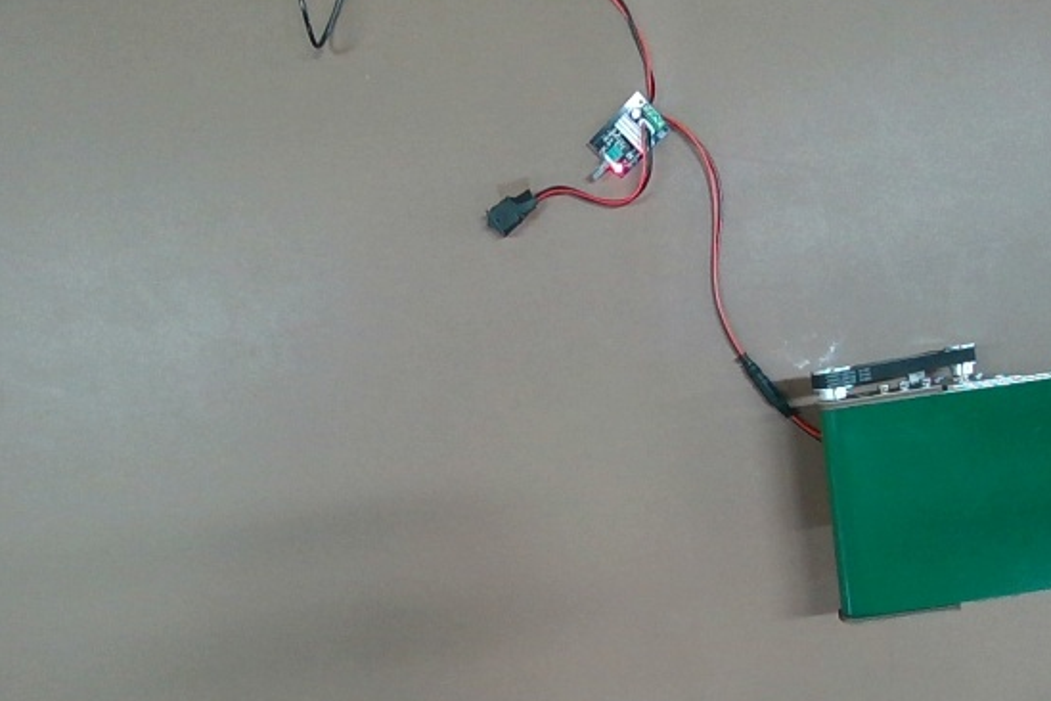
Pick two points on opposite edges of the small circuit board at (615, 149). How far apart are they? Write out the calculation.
Actual size ≈ 6.3 cm
Edge pixels: (592, 173), (656, 109)
Apparent size = √((656 - 592)² + (173 - 109)²) = 91 px
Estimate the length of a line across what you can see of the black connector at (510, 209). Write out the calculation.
Actual size ≈ 3.8 cm
Edge pixels: (492, 228), (529, 191)
Apparent size = √((529 - 492)² + (228 - 191)²) = 52 px
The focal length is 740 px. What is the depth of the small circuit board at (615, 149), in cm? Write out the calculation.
Depth = focal length × actual size / apparent size = 740 × 6.3 / 91 = 51.2 cm
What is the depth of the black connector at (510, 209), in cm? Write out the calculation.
Depth = focal length × actual size / apparent size = 740 × 3.8 / 52 = 54.1 cm
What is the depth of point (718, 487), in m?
0.58
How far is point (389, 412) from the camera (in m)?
0.58
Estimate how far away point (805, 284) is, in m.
0.55
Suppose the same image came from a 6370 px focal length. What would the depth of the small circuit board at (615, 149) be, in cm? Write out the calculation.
Depth = focal length × actual size / apparent size = 6370 × 6.3 / 91 = 441.0 cm
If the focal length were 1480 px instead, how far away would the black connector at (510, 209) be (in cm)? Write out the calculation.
Depth = focal length × actual size / apparent size = 1480 × 3.8 / 52 = 108.2 cm
